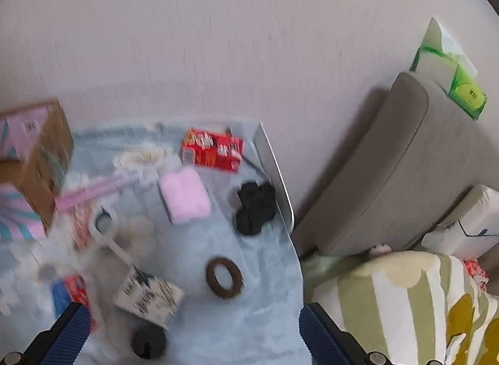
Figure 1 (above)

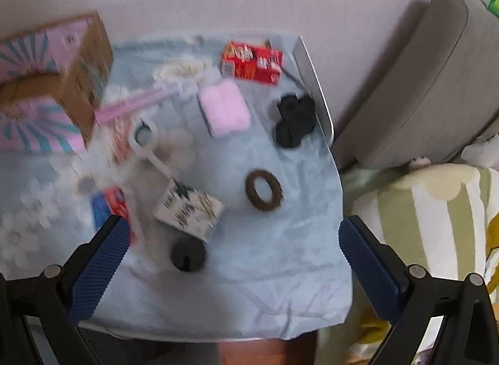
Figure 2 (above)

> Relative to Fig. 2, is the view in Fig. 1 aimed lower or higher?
higher
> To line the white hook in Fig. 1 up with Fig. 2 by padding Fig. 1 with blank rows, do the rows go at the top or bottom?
bottom
